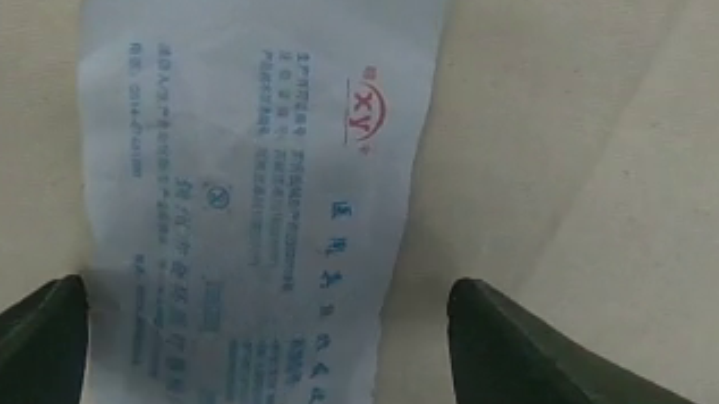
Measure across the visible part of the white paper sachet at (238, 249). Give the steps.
Real span ≈ 5.1 cm
Edges: (93, 233), (393, 267)
Span in pixels = √((393 - 93)² + (267 - 233)²) = 302 px
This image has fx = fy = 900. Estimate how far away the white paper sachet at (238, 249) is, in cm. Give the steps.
Distance = focal length × real span / span in pixels = 900 × 5.1 / 302 = 15.2 cm
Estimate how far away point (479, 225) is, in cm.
15.0
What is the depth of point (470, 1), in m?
0.134
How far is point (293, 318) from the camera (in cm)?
15.7
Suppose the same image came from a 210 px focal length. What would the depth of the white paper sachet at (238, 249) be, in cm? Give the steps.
Distance = focal length × real span / span in pixels = 210 × 5.1 / 302 = 3.5 cm
